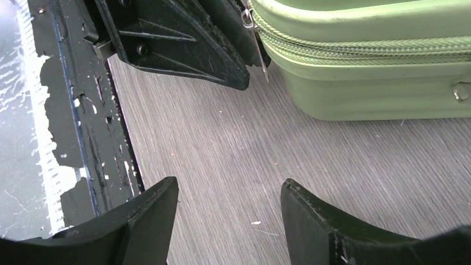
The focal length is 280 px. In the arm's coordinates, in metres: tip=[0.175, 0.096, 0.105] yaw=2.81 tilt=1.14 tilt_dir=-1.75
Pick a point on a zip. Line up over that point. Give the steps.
Zip: at (459, 48)
Where the gripper would land: (264, 198)
Error right in the image ≈ 0.097 m
Error up in the image ≈ 0.039 m
Image right, in the arm's axes = (cos(yaw), sin(yaw)) = (cos(2.81), sin(2.81)) = (-0.946, 0.326)
Image up, in the arm's axes = (-sin(yaw), cos(yaw)) = (-0.326, -0.946)
Move = error right · image right + error up · image up = 0.097 · (-0.946, 0.326) + 0.039 · (-0.326, -0.946) = (-0.104, -0.005) m
Target = tip + move = (0.175, 0.096) + (-0.104, -0.005) = (0.071, 0.091) m
Distance to move = √((-0.104)² + (-0.005)²) = 0.104 m
Already lined up (within 0.02 m)? 0.104 ≥ 0.02, so no
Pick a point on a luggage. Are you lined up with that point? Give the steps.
Luggage: at (384, 56)
Where the gripper would land: (264, 198)
Error right in the image ≈ 0.076 m
Error up in the image ≈ 0.043 m
Image right, in the arm's axes = (cos(yaw), sin(yaw)) = (cos(2.81), sin(2.81)) = (-0.946, 0.326)
Image up, in the arm's axes = (-sin(yaw), cos(yaw)) = (-0.326, -0.946)
Move = error right · image right + error up · image up = 0.076 · (-0.946, 0.326) + 0.043 · (-0.326, -0.946) = (-0.086, -0.016) m
Target = tip + move = (0.175, 0.096) + (-0.086, -0.016) = (0.089, 0.080) m
Distance to move = √((-0.086)² + (-0.016)²) = 0.087 m
Lined up (within 0.02 m)? 0.087 ≥ 0.02, so no
